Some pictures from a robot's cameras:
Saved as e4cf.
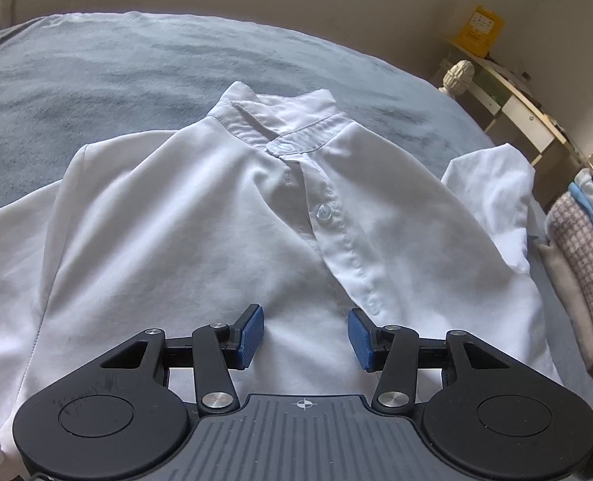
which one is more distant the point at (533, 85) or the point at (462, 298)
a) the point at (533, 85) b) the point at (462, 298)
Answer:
a)
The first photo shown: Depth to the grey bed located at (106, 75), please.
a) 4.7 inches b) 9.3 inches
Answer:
b)
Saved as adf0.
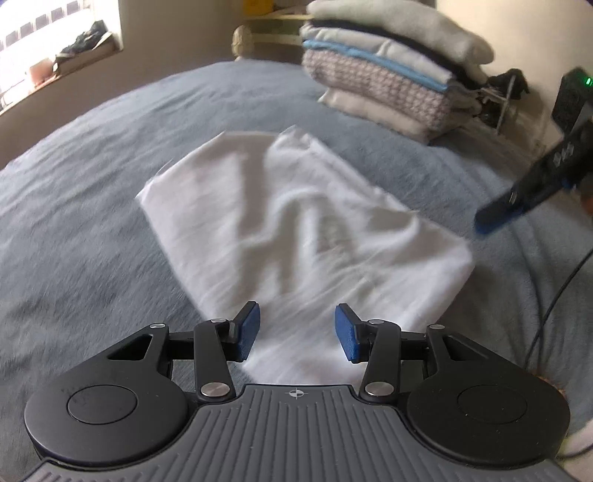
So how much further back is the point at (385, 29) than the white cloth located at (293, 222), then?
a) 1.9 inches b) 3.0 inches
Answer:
b)
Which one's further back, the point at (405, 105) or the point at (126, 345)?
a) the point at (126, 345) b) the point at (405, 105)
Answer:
b)
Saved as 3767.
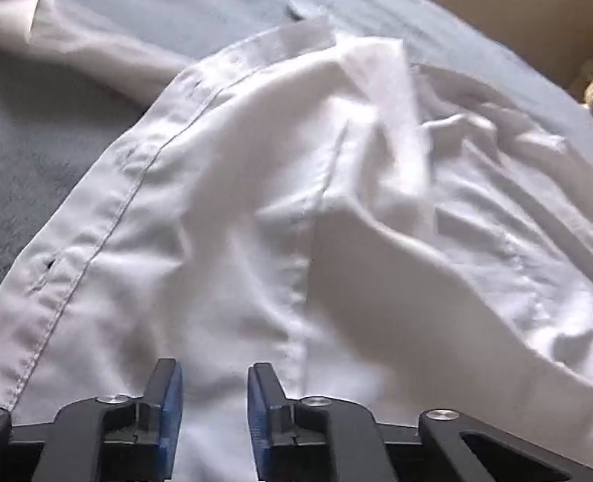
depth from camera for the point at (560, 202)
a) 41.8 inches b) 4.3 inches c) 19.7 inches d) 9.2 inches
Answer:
c)
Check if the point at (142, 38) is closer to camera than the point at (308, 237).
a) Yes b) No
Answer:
b)
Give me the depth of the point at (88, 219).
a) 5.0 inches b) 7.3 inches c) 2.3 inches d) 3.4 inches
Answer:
b)
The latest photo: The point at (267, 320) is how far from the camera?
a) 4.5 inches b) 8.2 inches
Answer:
b)
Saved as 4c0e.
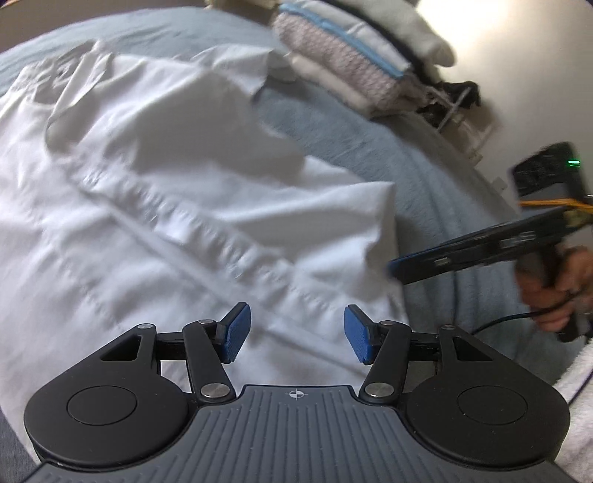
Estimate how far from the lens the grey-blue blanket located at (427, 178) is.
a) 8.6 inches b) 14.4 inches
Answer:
b)
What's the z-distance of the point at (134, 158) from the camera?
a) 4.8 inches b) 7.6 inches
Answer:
b)
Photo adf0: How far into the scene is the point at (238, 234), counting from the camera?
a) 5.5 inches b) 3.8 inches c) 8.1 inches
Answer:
c)
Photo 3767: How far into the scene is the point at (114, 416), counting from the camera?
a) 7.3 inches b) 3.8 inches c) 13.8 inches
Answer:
b)
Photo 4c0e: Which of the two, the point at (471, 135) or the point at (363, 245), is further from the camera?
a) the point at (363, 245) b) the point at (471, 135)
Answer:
b)
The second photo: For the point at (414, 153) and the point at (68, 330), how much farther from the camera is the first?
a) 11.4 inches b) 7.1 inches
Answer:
b)
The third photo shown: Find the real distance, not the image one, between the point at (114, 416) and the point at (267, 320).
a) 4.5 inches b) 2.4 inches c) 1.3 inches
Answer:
a)
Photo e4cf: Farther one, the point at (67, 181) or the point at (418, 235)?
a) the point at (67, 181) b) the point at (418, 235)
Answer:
b)
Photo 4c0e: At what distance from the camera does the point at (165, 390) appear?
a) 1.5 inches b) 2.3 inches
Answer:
b)
